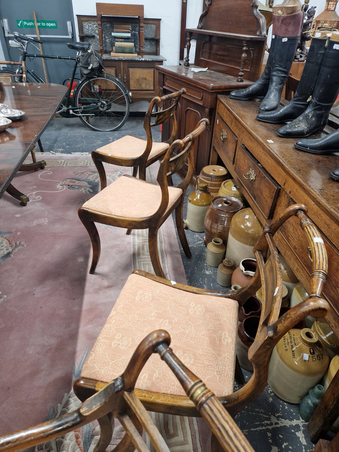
Query: Depth to the riding boot at pixel 265,74, please.
(1) 6.4 feet (2) 11.6 feet
Result: (1)
Query: Depth to the brown ceramic jug at pixel 220,218, please.
(1) 6.5 feet (2) 4.3 feet (3) 1.8 feet (4) 2.8 feet
Result: (1)
Query: Depth to the cream stoneware pot at pixel 297,364, please.
(1) 4.4 feet (2) 6.5 feet
Result: (1)
Query: Depth to the hardback book at pixel 124,54, please.
(1) 28.2 feet (2) 12.9 feet
Result: (2)
Query: Depth to the black leather boot at pixel 302,88, please.
(1) 5.1 feet (2) 11.0 feet
Result: (1)
